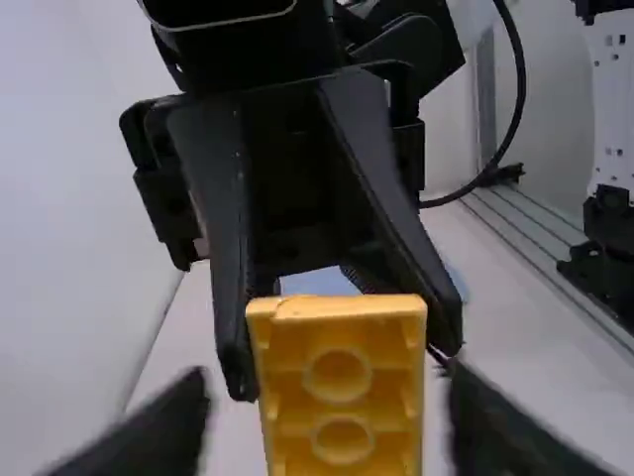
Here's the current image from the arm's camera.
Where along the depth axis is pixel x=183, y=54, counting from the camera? Around 5.0 inches.
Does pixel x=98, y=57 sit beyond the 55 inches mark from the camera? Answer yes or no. No
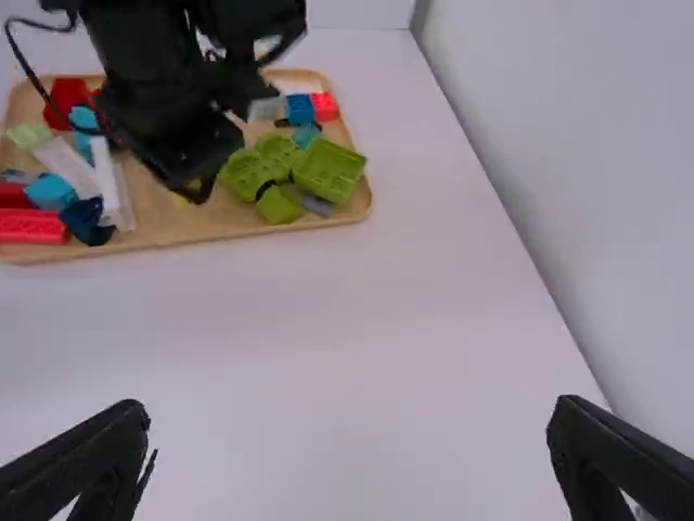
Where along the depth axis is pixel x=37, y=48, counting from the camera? Around 21.6 inches.
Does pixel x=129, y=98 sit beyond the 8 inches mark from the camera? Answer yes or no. Yes
